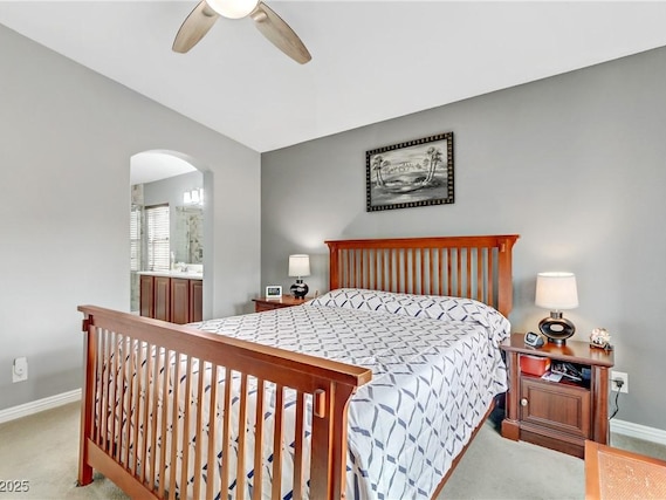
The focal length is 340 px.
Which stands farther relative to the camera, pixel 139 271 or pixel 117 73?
pixel 139 271

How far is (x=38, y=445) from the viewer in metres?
2.15

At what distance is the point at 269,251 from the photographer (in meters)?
4.34

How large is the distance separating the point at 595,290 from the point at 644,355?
0.47 m

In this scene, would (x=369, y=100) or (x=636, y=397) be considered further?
(x=369, y=100)

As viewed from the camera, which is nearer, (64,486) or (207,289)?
(64,486)

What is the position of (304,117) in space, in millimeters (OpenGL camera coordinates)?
(-282, 1334, -3398)

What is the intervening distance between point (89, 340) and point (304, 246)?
245 centimetres

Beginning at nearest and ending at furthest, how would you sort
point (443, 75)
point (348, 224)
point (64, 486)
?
point (64, 486)
point (443, 75)
point (348, 224)

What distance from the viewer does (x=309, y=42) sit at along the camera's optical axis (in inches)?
93.0

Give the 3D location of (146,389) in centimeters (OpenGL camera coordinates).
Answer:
(-78, -59, -143)

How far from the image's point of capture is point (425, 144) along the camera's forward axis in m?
3.03

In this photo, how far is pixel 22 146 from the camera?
2598 mm

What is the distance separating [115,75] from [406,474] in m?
3.67

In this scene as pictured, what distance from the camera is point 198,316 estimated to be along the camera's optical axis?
423 cm

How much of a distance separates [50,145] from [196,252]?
2966mm

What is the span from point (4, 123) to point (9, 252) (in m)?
0.95

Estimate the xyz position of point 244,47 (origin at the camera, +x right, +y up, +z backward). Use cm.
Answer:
(-66, 151, -253)

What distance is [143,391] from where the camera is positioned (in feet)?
4.86

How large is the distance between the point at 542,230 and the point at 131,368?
9.02 ft

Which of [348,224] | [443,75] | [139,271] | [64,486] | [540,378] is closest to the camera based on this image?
[64,486]

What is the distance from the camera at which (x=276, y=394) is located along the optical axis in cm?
97

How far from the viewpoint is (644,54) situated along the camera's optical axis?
84.5 inches
